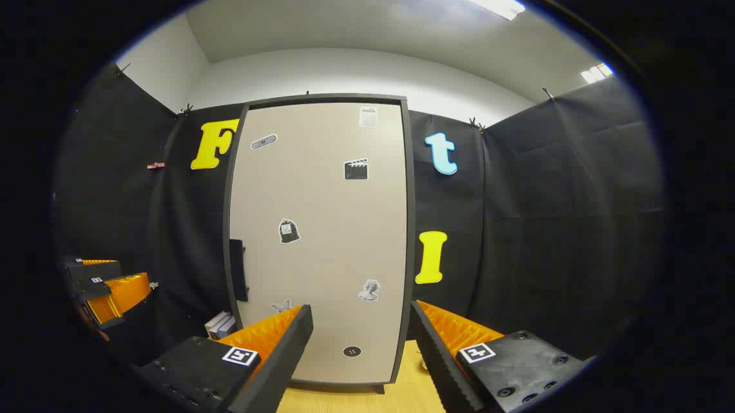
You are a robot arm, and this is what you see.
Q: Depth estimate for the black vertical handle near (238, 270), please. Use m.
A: 0.316 m
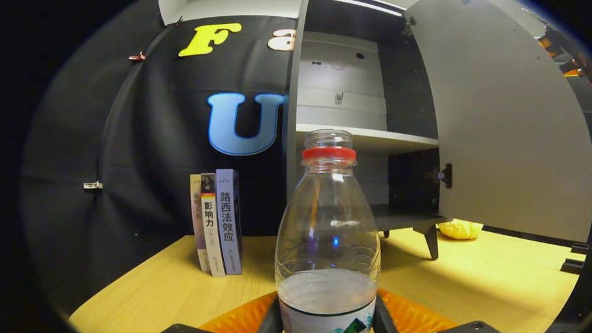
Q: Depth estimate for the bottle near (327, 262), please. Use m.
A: 0.090 m
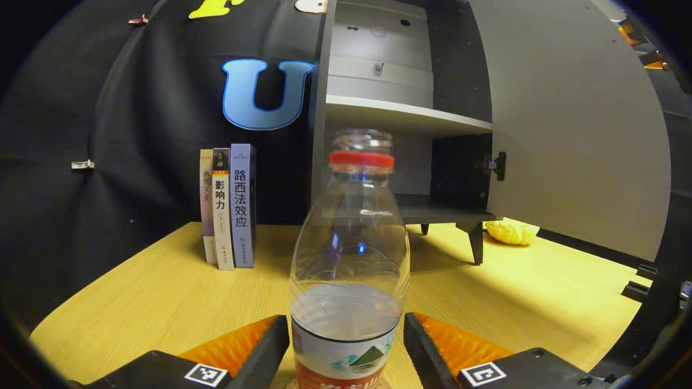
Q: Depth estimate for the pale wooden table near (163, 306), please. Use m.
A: 0.245 m
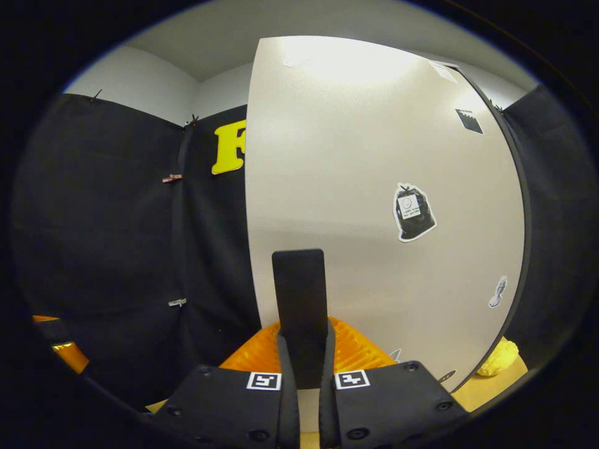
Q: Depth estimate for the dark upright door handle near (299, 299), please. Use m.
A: 0.122 m
